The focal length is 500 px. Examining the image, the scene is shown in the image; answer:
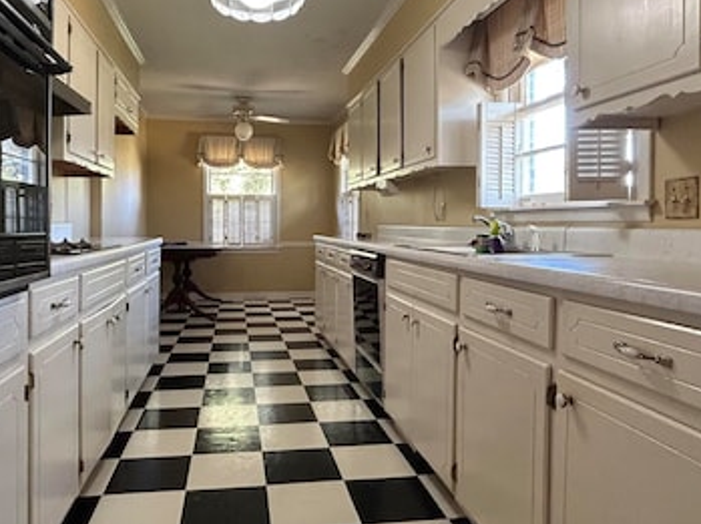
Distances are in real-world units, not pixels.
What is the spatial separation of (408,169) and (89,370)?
2161 mm

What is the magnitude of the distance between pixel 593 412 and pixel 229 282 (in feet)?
20.5

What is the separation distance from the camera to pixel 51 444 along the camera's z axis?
1.41 metres

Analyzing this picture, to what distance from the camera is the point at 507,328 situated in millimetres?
1450

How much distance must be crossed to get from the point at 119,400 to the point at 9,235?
1.44m

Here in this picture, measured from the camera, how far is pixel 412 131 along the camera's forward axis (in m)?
3.10

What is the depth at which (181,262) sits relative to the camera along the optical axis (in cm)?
585

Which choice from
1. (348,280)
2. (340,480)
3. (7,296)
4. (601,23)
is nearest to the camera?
(7,296)

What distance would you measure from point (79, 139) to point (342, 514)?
228 cm

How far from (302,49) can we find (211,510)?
3.83 meters

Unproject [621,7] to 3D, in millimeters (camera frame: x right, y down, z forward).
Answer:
(707, -680, 1371)

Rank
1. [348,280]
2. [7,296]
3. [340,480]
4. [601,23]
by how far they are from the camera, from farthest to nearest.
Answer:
[348,280] → [340,480] → [601,23] → [7,296]

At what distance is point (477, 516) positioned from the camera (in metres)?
1.64

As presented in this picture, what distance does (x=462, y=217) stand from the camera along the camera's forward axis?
116 inches

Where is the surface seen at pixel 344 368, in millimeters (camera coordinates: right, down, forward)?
(-67, 734, 3607)

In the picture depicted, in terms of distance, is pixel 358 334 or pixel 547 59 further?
pixel 358 334

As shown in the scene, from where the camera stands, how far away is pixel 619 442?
1046 mm

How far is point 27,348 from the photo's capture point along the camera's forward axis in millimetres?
1234

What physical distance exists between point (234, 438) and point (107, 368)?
683mm

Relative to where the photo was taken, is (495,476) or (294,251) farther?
(294,251)

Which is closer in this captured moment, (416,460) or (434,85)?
(416,460)

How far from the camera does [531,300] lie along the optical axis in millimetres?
1330

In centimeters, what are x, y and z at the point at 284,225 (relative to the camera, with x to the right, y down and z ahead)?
(-99, -54, 713)
